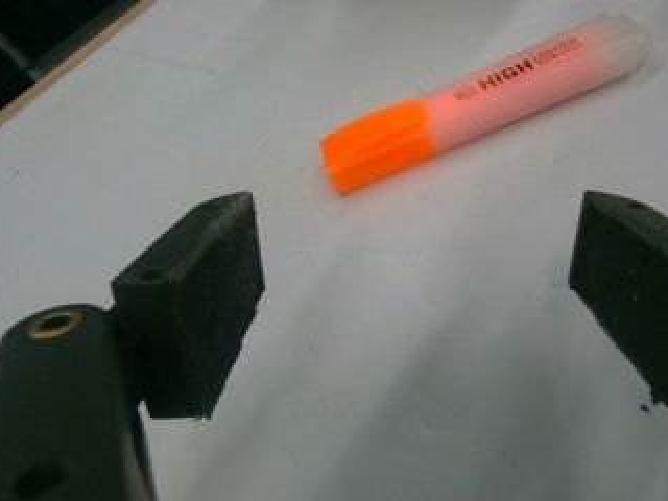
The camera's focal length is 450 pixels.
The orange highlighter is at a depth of 159 mm.
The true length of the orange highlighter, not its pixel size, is 120 mm.
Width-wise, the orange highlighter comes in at 23 mm.
